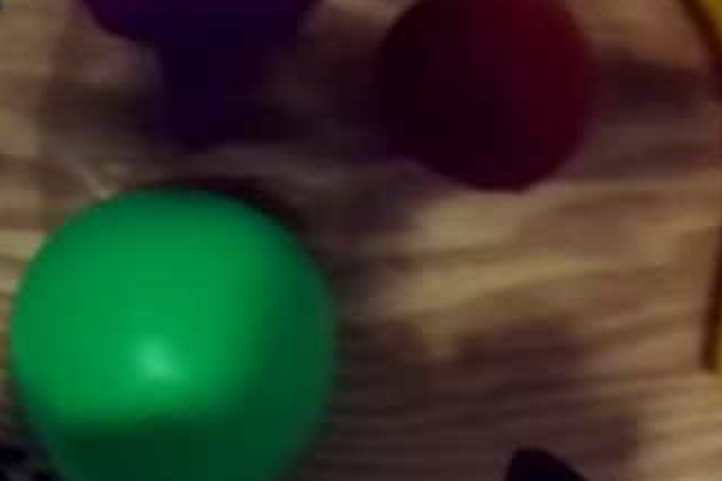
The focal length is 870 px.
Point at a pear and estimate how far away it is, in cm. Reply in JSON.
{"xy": [171, 365], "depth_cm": 14.5}
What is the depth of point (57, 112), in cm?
19.9
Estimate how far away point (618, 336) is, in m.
0.20
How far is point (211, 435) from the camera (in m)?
0.15
